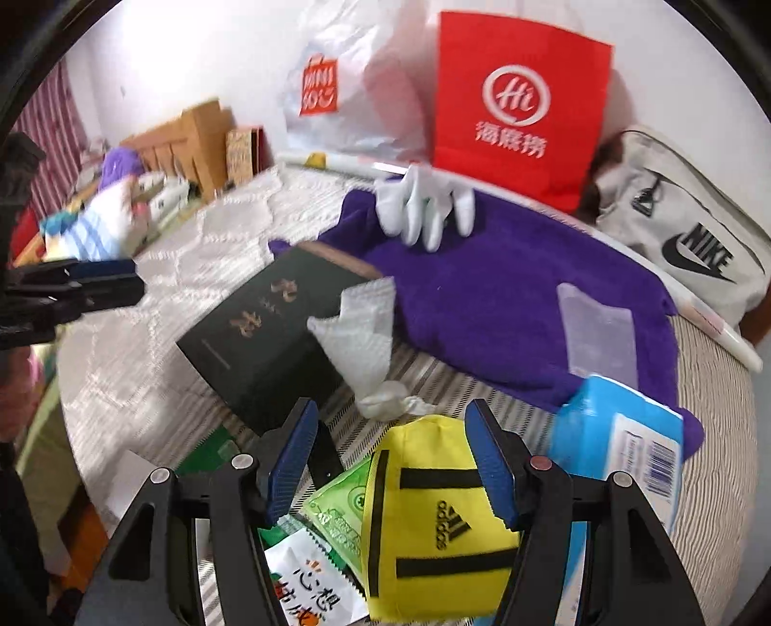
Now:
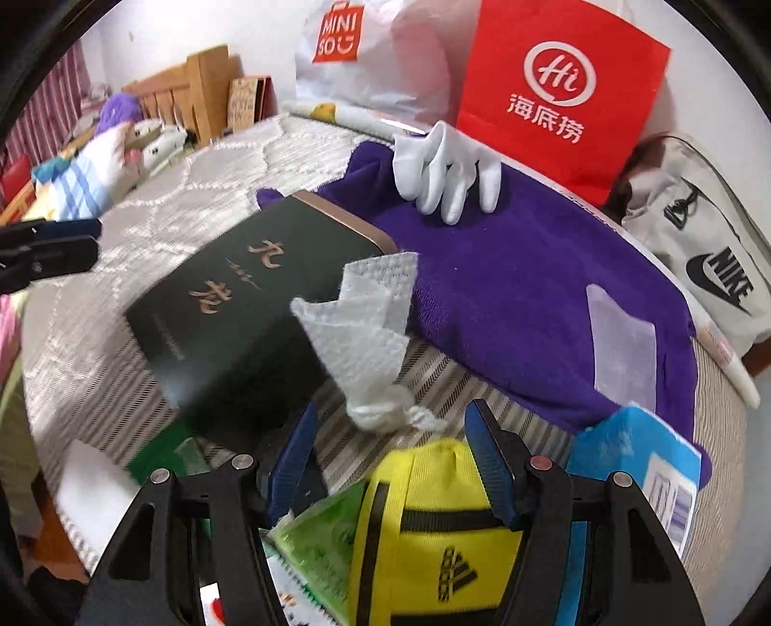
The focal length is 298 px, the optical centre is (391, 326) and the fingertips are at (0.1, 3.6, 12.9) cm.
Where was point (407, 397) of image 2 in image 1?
[402, 390]
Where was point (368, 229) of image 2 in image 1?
[360, 265]
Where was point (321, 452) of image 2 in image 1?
[338, 442]
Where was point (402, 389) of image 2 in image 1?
[397, 383]
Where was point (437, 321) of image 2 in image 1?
[423, 331]
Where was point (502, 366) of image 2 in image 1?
[482, 361]
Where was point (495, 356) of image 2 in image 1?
[475, 354]
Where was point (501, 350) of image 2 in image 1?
[481, 349]
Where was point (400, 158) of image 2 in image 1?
[381, 202]
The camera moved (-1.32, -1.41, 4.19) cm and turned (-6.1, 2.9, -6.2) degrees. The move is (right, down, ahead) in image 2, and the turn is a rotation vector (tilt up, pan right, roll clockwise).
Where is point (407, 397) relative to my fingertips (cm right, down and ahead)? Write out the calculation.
Same point in image 1: (402, 390)
Lens distortion: small
With the camera's turn undone = (402, 390) rotated by (6.1, -2.9, 6.2) degrees = (382, 357)
Shift in y = 357 - 397 = -40 px
Pixels from centre = 357 - 326 = 31 px
Depth = (focal length * move down - pixels from centre * move ahead) / shift = (298 * (-1.41) - 31 * 4.19) / (-40) = (-420.18 - 129.89) / (-40) = -550.07 / (-40) = 13.8 cm
Right of the camera = (x - centre x) * depth / focal length = (407 - 391) * 13.8 / 298 = 0.7 cm
Down from the camera = (y - centre y) * depth / focal length = (397 - 326) * 13.8 / 298 = 3.3 cm
Offset = (right, down, depth) - fingertips = (0.7, 3.3, 13.8) - (0.1, 3.6, 12.9) = (0.6, -0.3, 0.9) cm
Between the fingers? maybe
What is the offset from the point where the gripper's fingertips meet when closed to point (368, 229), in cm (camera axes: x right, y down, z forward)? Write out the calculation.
Same point in image 1: (360, 265)
Lens distortion: small
With the camera's turn undone = (360, 265) rotated by (6.1, -2.9, 6.2) degrees = (352, 227)
Shift in x = 352 - 368 = -16 px
Pixels from centre = 352 - 391 = -39 px
Depth = (focal length * move right - pixels from centre * move ahead) / shift = (298 * (-1.32) - (-39) * 4.19) / (-16) = (-393.36 - (-163.41)) / (-16) = -229.95 / (-16) = 14.4 cm
Right of the camera: about -1.1 cm
Down from the camera: about -4.9 cm
Offset = (right, down, depth) - fingertips = (-1.1, -4.9, 14.4) - (0.1, 3.6, 12.9) = (-1.2, -8.5, 1.5) cm
Between the fingers? no
